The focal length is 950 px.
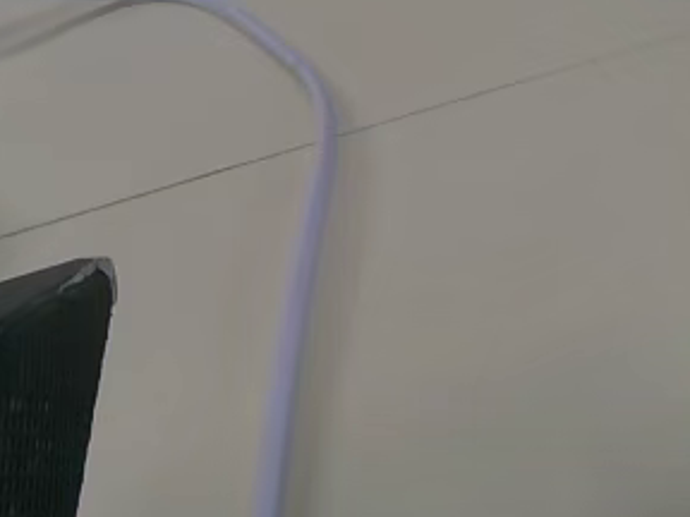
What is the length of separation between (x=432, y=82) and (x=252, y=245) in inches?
2.44

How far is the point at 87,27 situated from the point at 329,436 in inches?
6.68

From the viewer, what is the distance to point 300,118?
0.779 feet

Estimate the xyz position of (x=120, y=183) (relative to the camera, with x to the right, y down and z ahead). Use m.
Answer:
(-0.056, -0.019, 0.238)

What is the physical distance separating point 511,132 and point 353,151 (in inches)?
1.47

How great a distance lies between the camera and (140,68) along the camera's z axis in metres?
0.266

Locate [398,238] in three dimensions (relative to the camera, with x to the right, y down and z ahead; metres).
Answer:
(0.012, -0.005, 0.203)

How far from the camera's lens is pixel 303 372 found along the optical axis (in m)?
0.186

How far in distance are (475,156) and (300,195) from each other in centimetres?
4.1

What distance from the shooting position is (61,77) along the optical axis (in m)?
0.273

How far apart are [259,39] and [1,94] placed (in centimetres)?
8.0

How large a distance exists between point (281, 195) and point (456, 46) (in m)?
0.061

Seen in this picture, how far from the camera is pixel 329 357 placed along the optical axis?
0.612 feet

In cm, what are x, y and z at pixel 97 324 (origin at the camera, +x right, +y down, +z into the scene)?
(-2.6, 0.7, 9.9)

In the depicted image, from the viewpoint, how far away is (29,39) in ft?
0.949

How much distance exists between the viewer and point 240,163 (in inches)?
9.10

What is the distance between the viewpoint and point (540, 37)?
0.769ft

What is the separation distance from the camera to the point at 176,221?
225 millimetres
